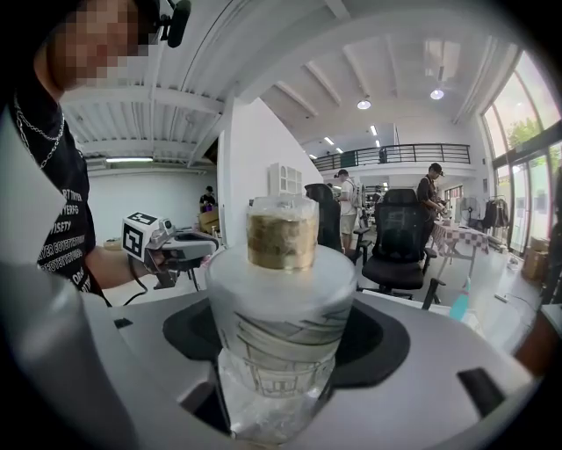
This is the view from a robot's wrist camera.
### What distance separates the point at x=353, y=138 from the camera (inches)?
260.6

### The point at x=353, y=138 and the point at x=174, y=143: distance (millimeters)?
8708

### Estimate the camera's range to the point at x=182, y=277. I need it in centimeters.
217.0

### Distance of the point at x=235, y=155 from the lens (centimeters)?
140.8

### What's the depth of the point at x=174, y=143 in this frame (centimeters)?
238.5

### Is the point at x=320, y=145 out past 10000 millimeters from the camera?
No.

